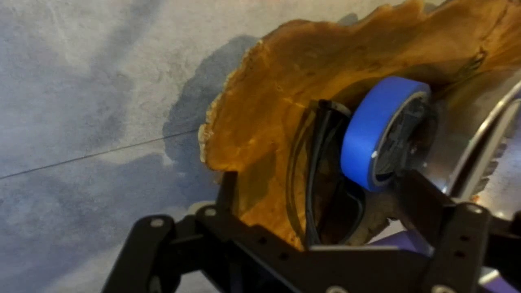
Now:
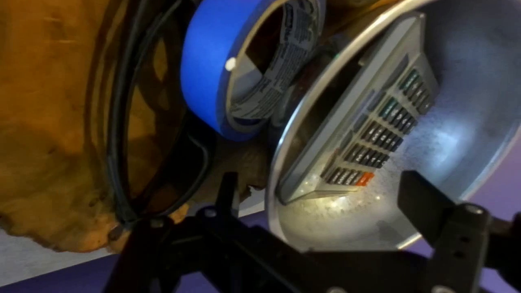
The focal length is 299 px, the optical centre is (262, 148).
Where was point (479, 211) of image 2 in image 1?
on the gripper
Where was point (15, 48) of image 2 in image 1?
[259, 163]
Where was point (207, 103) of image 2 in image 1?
[360, 172]
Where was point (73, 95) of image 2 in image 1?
[280, 178]
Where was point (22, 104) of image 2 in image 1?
[260, 189]
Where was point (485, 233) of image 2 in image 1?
on the gripper
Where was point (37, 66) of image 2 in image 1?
[266, 168]
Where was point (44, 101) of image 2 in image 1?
[268, 184]
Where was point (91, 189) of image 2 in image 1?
[291, 230]
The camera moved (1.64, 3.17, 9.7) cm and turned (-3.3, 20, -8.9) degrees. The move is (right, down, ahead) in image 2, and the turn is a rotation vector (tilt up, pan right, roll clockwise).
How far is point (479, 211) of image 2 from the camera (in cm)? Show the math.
In image 1: it moves with the camera, so can't triangulate
Estimated depth ≈ 11.3 cm
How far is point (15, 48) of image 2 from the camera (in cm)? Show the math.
In image 1: (259, 163)
Lens distortion: small
Without the rotation = (259, 163) rotated by (3.3, -20, 8.9) degrees = (149, 137)
Shift in x = 149 − 15 = 134 px
Pixels from centre = 149 − 262 = -113 px
Depth = (focal length × move right − pixels from centre × move ahead) / shift = (299 × 1.64 − (-113) × 9.7) / 134 = (490.36 − (-1096.1)) / 134 = 1586.46 / 134 = 11.8 cm
